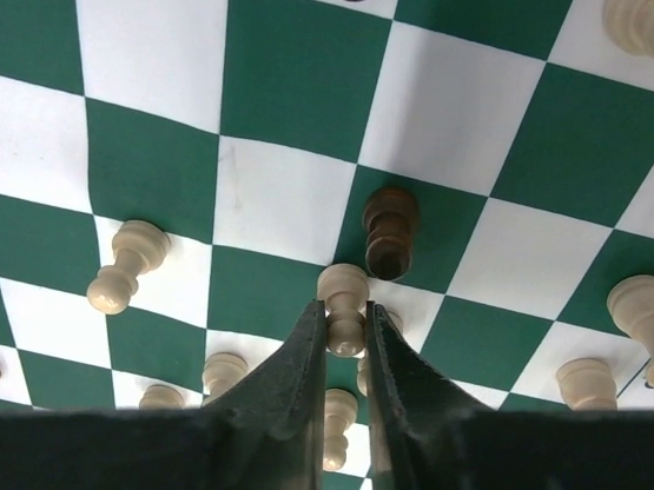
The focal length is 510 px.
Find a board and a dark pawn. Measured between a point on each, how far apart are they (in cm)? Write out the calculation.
Board: at (207, 104), depth ≈ 13.0 cm
Dark pawn: at (388, 212), depth ≈ 13.2 cm
Gap across the image ≈ 5.4 cm
Depth gap = 13.2 - 13.0 = 0.2 cm
Distance = √(gap across the image² + depth gap²) = √(5.4² + 0.2²) = 5.4 cm
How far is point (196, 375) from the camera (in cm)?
19.4
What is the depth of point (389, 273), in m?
0.125
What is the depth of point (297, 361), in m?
0.099
